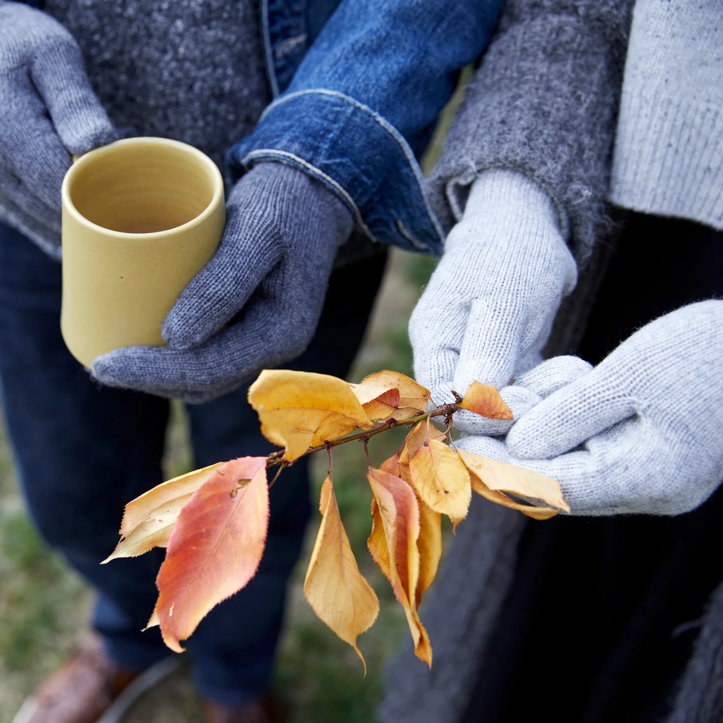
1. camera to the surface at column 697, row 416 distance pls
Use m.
0.465 m.
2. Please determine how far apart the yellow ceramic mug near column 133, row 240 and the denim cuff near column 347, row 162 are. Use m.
0.126 m.
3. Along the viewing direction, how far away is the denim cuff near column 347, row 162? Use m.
0.547 m.
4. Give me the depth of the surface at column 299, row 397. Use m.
0.422 m.
